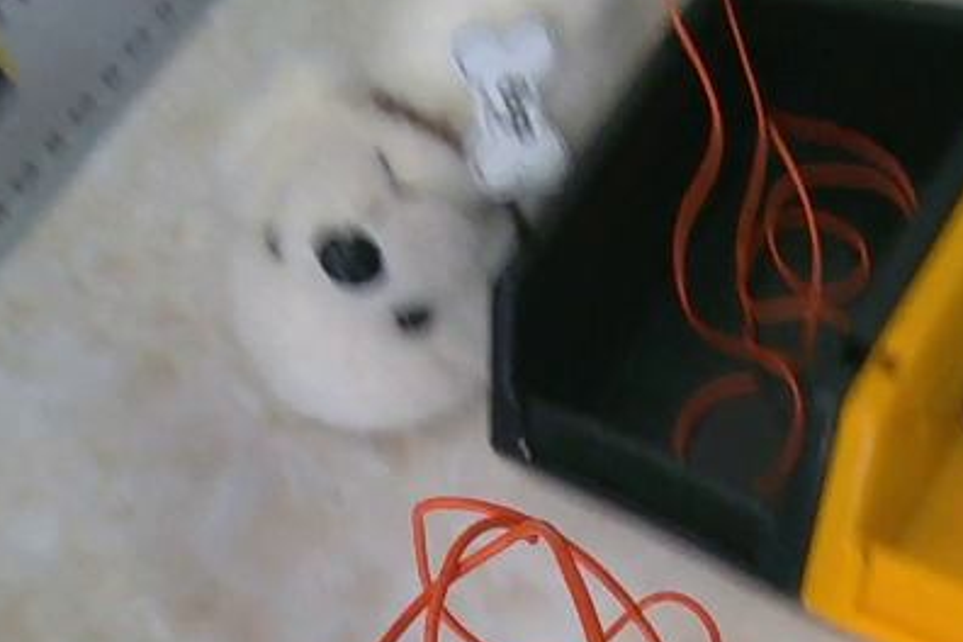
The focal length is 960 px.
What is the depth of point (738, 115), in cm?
35.4
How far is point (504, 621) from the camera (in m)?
0.336
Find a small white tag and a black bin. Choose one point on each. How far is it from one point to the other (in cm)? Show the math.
Small white tag: pixel (519, 156), depth ≈ 31.8 cm
Black bin: pixel (599, 358), depth ≈ 34.4 cm
Gap across the image ≈ 7.0 cm
Depth gap = 34.4 - 31.8 = 2.6 cm
Total distance = √(gap across the image² + depth gap²) = √(7.0² + 2.6²) = 7.5 cm
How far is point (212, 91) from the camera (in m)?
0.534
